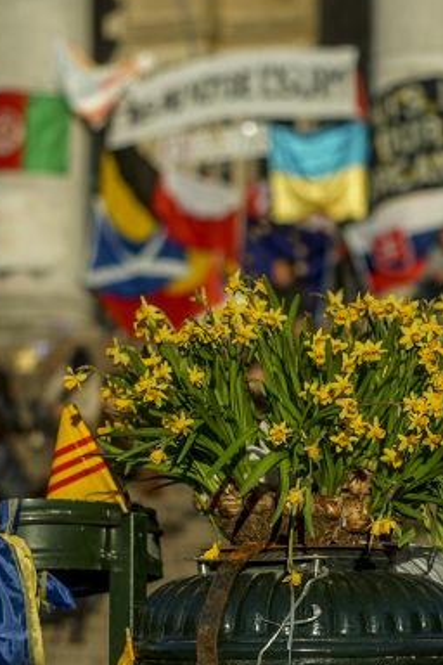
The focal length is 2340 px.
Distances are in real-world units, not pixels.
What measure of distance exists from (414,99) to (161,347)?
16979mm

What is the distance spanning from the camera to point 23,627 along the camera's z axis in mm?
6585

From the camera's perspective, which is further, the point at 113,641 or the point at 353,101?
the point at 353,101

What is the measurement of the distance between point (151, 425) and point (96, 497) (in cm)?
44

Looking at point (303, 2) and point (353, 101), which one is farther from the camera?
point (303, 2)

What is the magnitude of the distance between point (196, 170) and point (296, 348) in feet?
72.1

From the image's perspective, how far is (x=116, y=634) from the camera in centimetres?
725

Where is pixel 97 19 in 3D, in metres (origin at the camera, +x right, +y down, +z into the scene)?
(-1.77, -4.47, 33.82)

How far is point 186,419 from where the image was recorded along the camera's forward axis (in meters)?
6.51

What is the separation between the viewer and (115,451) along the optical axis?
6824 millimetres

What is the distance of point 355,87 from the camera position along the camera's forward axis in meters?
23.7

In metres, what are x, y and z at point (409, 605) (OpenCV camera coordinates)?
(0.49, 0.72, 6.12)

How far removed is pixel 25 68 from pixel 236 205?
2.72m

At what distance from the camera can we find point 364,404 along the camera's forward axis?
6480mm

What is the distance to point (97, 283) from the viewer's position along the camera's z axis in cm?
2538

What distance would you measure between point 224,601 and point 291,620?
195 mm

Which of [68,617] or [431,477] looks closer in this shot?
[431,477]

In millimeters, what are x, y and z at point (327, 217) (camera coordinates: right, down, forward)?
(1096, -1183, 24121)

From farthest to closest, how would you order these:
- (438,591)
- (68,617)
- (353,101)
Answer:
(353,101), (68,617), (438,591)

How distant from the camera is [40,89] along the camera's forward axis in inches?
977

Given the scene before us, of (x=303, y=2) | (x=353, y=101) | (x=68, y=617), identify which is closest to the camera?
(x=68, y=617)

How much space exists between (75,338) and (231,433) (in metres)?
16.7

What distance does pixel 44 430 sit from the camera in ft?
65.1
